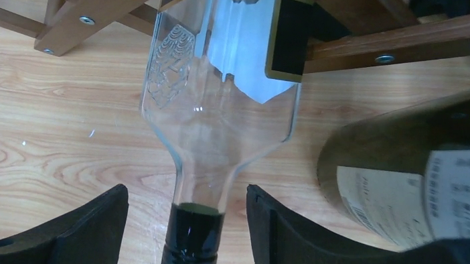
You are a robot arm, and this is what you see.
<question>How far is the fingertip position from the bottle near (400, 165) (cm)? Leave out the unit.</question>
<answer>9.3</answer>
